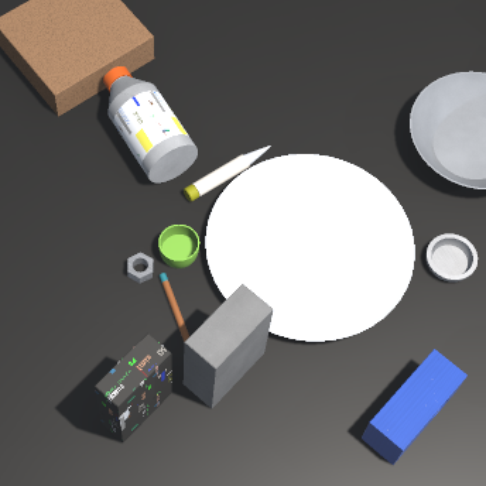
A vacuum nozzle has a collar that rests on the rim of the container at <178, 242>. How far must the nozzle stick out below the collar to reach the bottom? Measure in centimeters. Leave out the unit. 1.8
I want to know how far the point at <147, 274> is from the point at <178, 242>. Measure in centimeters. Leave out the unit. 5.3
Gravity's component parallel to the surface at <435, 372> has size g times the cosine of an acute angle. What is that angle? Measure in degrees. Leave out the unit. 90
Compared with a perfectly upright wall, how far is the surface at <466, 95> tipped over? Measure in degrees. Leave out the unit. 43
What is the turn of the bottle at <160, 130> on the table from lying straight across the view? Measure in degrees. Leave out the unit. 59
